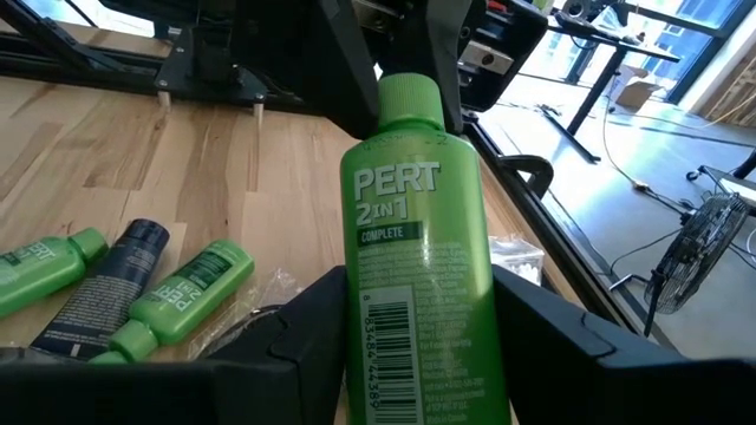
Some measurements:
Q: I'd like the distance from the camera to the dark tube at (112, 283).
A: ~0.246 m
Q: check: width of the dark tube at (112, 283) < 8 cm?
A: Yes
